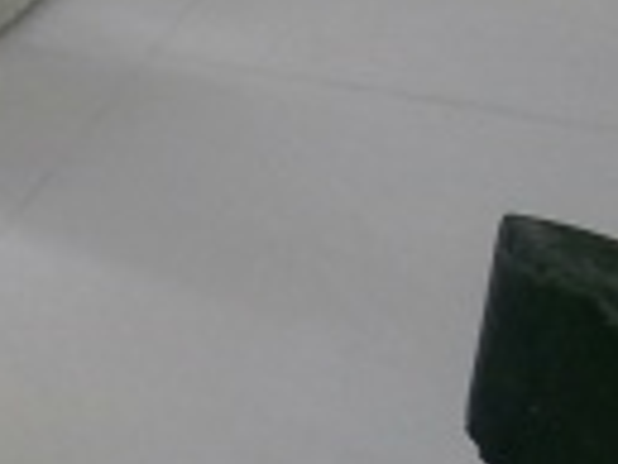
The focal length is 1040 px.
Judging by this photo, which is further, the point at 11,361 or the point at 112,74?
the point at 112,74

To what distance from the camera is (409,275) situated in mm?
243

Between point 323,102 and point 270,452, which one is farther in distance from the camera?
point 323,102

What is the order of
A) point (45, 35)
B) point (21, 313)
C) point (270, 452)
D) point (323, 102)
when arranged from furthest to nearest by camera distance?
1. point (45, 35)
2. point (323, 102)
3. point (21, 313)
4. point (270, 452)

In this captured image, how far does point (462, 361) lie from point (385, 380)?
1.6 centimetres

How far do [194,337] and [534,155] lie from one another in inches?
3.86

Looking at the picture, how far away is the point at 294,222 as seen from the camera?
257mm

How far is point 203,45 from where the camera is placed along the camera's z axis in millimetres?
314

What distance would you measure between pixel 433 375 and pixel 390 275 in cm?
2.9

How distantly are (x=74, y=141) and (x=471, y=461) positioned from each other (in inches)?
5.43

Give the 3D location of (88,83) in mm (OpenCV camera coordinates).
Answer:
(-65, -44, 303)

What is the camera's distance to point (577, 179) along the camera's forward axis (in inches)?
10.52

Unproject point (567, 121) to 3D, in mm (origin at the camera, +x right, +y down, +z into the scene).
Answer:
(61, -27, 283)

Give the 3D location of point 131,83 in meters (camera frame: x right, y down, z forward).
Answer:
(-0.052, -0.043, 0.302)

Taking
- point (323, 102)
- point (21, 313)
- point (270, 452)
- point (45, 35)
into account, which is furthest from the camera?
point (45, 35)

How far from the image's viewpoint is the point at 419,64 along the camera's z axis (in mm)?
303

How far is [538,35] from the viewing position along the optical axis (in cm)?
31.1

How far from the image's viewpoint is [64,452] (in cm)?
20.6

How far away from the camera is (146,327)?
231 mm

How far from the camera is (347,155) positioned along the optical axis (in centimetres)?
27.5

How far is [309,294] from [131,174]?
0.206 feet

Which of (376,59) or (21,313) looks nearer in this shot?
(21,313)

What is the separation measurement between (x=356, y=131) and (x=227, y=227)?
1.87 inches
